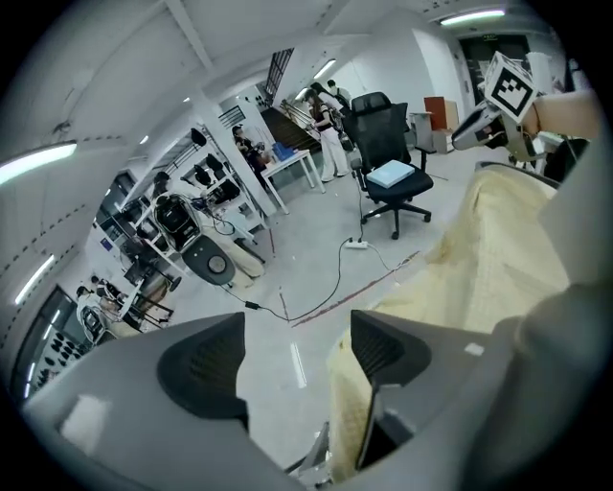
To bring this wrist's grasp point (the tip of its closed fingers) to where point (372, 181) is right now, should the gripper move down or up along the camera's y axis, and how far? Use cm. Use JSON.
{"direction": "up", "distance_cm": 55.2}

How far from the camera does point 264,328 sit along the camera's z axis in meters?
1.08

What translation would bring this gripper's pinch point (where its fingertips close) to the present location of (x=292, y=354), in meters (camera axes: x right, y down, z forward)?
(-0.070, 0.720, 0.741)

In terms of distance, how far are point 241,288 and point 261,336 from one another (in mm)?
673

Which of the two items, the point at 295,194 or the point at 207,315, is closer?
the point at 207,315

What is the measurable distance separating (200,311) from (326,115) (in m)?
3.48

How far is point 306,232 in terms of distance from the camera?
1.78m

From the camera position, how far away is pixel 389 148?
103.0cm

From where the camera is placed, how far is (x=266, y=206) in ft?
8.63

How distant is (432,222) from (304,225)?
57.38 inches

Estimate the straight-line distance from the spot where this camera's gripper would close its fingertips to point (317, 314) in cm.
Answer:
100.9

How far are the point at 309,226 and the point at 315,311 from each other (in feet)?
3.61

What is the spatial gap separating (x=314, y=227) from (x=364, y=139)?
3.607 feet

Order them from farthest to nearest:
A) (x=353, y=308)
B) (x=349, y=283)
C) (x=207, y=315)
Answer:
(x=207, y=315), (x=349, y=283), (x=353, y=308)

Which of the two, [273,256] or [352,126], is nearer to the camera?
[352,126]

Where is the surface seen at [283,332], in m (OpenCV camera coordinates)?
(-0.135, 0.688, 0.998)

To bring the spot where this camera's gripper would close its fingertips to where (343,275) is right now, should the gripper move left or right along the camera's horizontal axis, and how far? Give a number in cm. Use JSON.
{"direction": "right", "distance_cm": 33.2}

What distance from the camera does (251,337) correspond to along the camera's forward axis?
3.510 ft

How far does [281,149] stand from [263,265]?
175.4 centimetres

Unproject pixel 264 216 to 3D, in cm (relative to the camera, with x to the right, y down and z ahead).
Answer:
(-71.7, -51.4, 273.7)

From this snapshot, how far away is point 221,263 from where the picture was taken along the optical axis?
3.487 feet

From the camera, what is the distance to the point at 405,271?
35.59 inches

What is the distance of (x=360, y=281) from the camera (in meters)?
1.02

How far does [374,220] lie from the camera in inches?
55.57

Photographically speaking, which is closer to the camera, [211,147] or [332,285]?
[332,285]

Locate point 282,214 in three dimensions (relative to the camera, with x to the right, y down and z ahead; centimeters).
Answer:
(-34.4, -49.8, 249.3)

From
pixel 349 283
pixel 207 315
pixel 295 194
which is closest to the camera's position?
pixel 349 283
